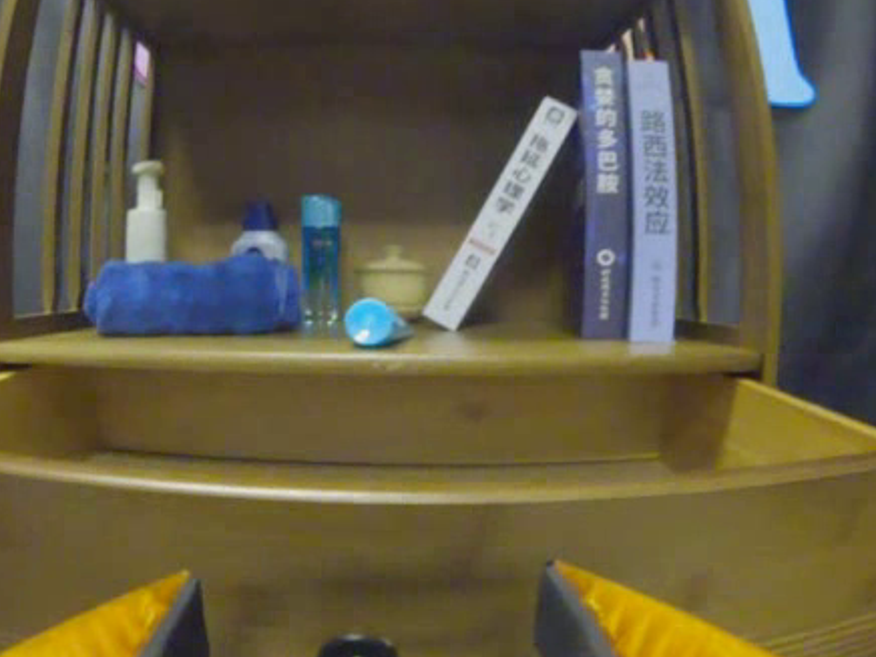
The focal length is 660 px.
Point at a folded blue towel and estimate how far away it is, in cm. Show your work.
Location: (193, 292)
Endpoints: (85, 297), (298, 292)
Span in the image = √((298 - 85)² + (297 - 292)²) = 213 px
True span ≈ 17.0 cm
Depth = focal length · true span / span in the image = 660 · 17.0 / 213 = 52.7 cm
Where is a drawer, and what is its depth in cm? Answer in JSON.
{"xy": [376, 547], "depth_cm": 17.3}
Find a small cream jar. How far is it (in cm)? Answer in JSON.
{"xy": [392, 276], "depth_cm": 64.0}
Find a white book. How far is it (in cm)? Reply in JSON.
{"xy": [501, 211], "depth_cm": 56.5}
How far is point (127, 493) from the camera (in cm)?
17.2
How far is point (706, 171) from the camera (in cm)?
48.5
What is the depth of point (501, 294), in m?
0.735
